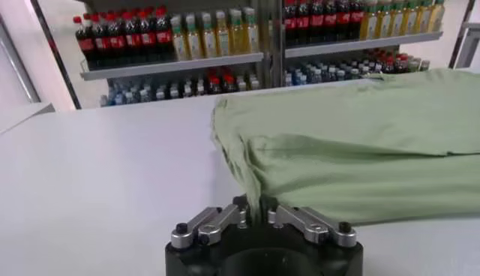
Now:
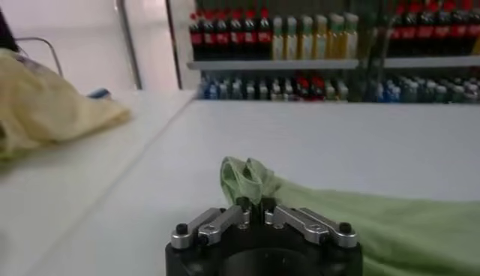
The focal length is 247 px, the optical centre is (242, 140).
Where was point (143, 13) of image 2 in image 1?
[27, 20]
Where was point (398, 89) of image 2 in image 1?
[305, 77]
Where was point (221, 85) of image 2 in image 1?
[127, 94]
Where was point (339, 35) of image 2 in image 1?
[240, 29]
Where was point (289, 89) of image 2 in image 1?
[201, 89]
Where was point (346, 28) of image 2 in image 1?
[246, 21]
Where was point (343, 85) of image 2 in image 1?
[254, 79]
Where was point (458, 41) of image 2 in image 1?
[346, 28]
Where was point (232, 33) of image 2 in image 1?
[127, 35]
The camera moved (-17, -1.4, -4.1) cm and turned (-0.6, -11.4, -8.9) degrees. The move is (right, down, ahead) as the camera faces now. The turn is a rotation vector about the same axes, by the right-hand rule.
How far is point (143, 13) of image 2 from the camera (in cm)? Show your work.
In image 1: (27, 20)
Lens distortion: small
Without the rotation = (27, 20) rotated by (0.6, 11.4, 8.9) degrees = (118, 8)
Shift in x = 118 - 143 = -25 px
Pixels from centre = 118 - 242 = -124 px
Depth = (focal length * move right - pixels from centre * move ahead) / shift = (247 * (-17) - (-124) * (-4.1)) / (-25) = (-4199 - 508.4) / (-25) = -4707.4 / (-25) = 188.3 cm
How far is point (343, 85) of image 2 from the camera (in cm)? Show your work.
In image 1: (254, 79)
Lens distortion: small
Without the rotation = (254, 79) rotated by (0.6, 11.4, 8.9) degrees = (314, 81)
Shift in x = 314 - 343 = -29 px
Pixels from centre = 314 - 242 = 72 px
Depth = (focal length * move right - pixels from centre * move ahead) / shift = (247 * (-17) - 72 * (-4.1)) / (-29) = (-4199 - (-295.2)) / (-29) = -3903.8 / (-29) = 134.6 cm
